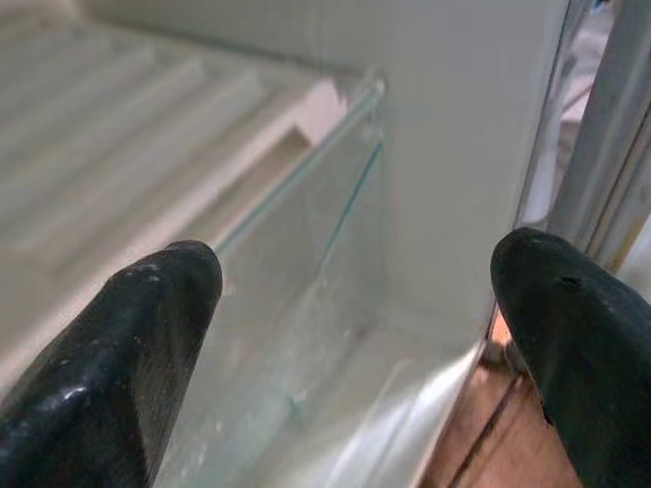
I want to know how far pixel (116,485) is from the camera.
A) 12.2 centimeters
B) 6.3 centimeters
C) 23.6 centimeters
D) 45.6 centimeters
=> B
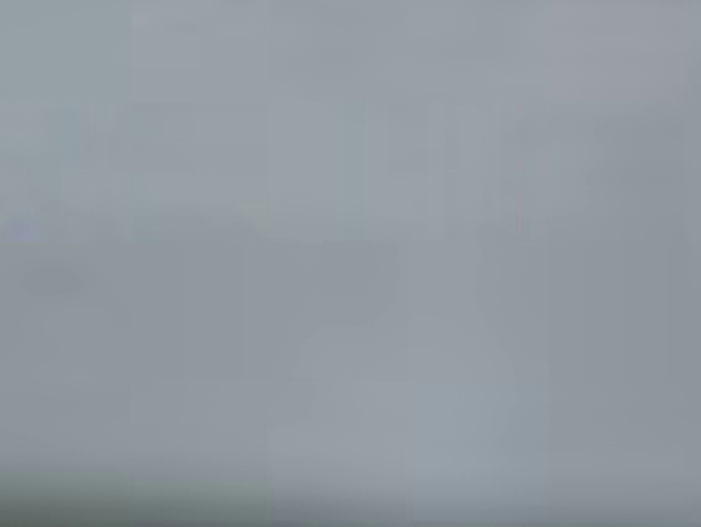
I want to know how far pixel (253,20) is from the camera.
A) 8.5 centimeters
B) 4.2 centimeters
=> A
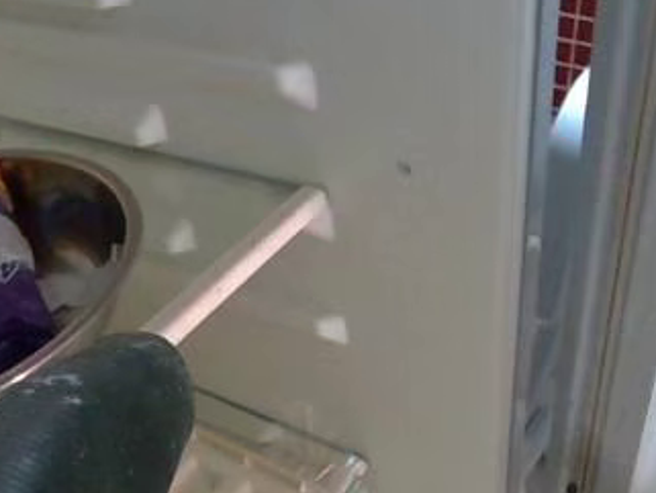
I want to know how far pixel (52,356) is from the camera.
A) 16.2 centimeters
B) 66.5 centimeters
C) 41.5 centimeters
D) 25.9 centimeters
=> D
